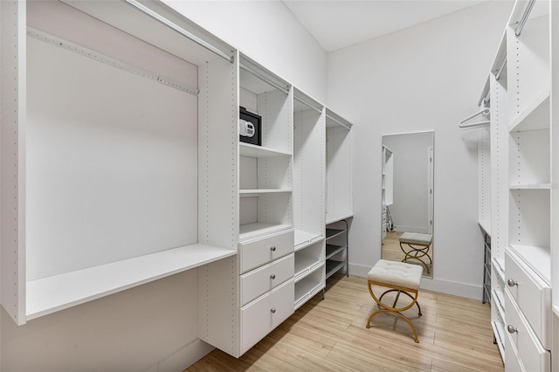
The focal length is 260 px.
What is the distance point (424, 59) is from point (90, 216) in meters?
3.54

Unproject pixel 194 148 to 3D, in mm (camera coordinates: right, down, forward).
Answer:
(-585, -261, 1768)

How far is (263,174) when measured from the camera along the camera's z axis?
233cm

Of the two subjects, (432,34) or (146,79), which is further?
(432,34)

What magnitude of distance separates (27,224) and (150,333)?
884mm

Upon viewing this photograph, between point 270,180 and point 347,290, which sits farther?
point 347,290

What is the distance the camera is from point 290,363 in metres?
1.73

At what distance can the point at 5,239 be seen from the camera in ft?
2.88

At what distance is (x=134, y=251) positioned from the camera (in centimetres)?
145

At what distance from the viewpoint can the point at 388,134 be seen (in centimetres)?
319

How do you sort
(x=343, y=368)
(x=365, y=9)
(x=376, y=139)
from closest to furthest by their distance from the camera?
(x=343, y=368) < (x=365, y=9) < (x=376, y=139)

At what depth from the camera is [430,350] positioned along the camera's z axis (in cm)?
185

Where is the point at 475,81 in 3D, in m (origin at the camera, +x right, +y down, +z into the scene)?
(2.09, -1.11, 2.74)

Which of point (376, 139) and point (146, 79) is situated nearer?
point (146, 79)

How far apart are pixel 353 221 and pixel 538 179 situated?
6.91 feet

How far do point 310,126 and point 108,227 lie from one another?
2.07m

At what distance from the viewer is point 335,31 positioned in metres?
3.17

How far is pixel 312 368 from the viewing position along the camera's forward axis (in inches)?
66.2

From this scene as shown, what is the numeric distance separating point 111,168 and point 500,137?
2.49m

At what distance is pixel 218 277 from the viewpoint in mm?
1675

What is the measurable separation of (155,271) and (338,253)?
2.67m

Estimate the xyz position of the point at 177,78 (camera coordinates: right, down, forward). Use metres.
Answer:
(-0.66, -0.70, 1.67)

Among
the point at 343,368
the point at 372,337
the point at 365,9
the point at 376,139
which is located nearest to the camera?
the point at 343,368
